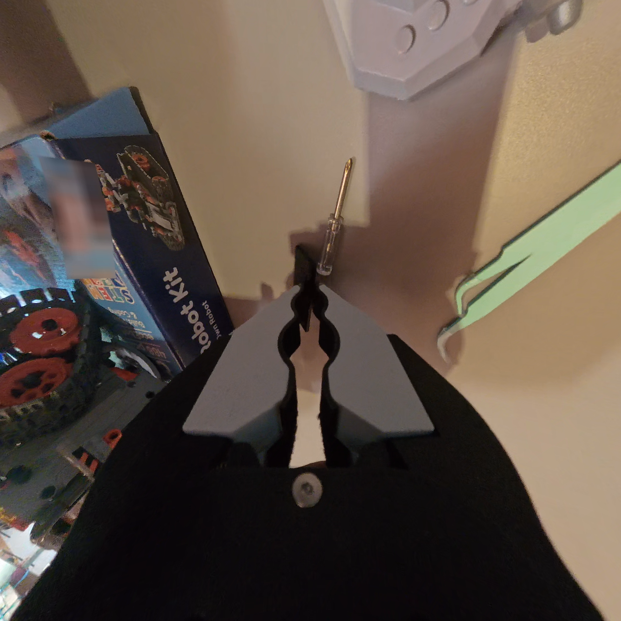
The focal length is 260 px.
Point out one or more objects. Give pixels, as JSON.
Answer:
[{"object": "clear handle", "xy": [333, 221]}]

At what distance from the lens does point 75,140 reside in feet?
0.394

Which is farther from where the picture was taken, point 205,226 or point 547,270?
point 205,226

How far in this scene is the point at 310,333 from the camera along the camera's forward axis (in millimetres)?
200

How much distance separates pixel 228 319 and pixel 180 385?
15.5cm

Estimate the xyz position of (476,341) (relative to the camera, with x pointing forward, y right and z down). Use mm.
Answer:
(147, 94, 18)

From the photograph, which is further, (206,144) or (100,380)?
(100,380)

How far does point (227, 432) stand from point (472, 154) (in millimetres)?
131

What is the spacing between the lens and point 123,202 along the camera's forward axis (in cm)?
14.0

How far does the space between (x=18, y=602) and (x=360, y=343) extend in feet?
21.724

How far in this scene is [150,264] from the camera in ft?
0.514

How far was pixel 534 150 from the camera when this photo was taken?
0.096 metres

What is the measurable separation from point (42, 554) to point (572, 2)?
7747mm

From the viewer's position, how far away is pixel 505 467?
0.057 metres

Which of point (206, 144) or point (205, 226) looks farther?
point (205, 226)

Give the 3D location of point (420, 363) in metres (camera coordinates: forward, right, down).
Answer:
(0.083, 0.035, 0.017)

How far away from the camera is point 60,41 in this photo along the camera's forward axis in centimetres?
14.7

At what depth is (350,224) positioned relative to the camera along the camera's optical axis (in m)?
0.139
